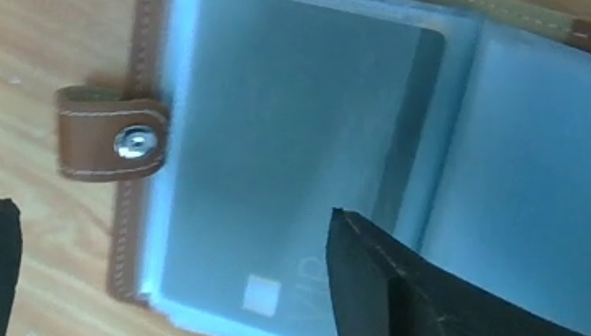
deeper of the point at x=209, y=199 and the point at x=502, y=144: point at x=209, y=199
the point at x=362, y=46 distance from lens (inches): 6.0
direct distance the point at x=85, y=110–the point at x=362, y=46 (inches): 2.6
